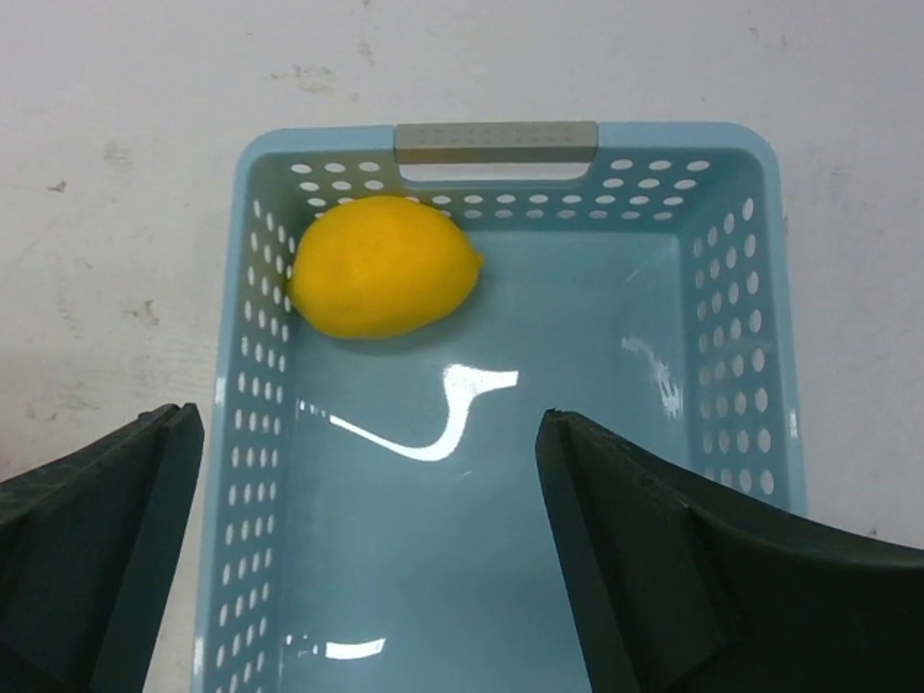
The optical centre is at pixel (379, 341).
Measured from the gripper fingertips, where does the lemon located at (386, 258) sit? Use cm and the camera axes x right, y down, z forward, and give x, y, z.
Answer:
(0.6, -5.3, 12.0)
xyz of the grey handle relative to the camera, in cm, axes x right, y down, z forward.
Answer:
(2.3, -7.8, 25.2)
